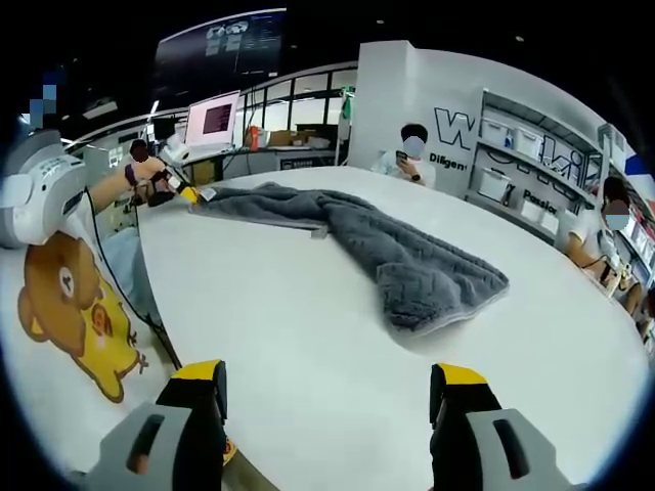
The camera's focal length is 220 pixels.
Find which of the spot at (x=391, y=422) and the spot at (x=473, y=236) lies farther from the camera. The spot at (x=473, y=236).
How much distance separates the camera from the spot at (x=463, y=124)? Roughly 72.7 inches.
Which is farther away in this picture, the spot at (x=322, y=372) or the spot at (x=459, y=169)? The spot at (x=459, y=169).
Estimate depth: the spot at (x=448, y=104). Roughly 71.7 inches.
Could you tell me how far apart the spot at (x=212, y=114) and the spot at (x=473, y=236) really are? Roughly 40.8 inches.
